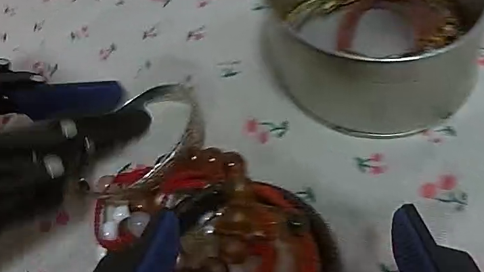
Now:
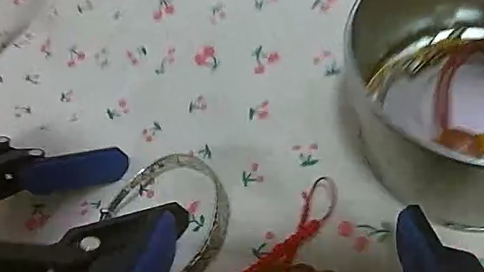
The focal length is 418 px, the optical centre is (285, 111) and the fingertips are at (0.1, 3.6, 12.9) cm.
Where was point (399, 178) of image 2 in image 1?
[300, 89]
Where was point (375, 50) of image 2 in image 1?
out of view
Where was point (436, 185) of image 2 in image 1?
[330, 95]
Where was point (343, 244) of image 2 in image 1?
[248, 137]
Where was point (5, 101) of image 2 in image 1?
out of view
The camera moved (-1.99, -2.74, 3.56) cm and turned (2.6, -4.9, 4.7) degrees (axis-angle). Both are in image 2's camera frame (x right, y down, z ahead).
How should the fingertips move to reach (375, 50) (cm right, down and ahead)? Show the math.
Same point in image 1: out of view, so can't triangulate
Depth ≈ 16.2 cm
Right of the camera = (x - centre x) · depth / focal length = (375 - 285) · 16.2 / 418 = 3.5 cm
Down from the camera = (y - centre y) · depth / focal length = (50 - 111) · 16.2 / 418 = -2.4 cm
Offset = (right, down, depth) - fingertips = (3.5, -2.4, 16.2) - (0.1, 3.6, 12.9) = (3.4, -6.0, 3.3) cm
Between the fingers? no
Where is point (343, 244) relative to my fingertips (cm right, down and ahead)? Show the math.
Same point in image 1: (248, 137)
Lens distortion: small
Corrected for the turn = (248, 137) rotated by (-2.6, 4.9, -4.7) degrees = (287, 157)
Parallax in y = 157 - 244 = -87 px
Pixels from centre = 157 - 111 = 46 px
Depth = (focal length · move down - pixels from centre · move ahead) / parallax = (418 · (-2.74) - 46 · 3.56) / (-87) = (-1145.32 - 163.76) / (-87) = -1309.08 / (-87) = 15.0 cm
Right of the camera ≈ 2.2 cm
Down from the camera ≈ 5.0 cm
Offset = (right, down, depth) - fingertips = (2.2, 5.0, 15.0) - (0.1, 3.6, 12.9) = (2.1, 1.4, 2.1) cm
Between the fingers? no
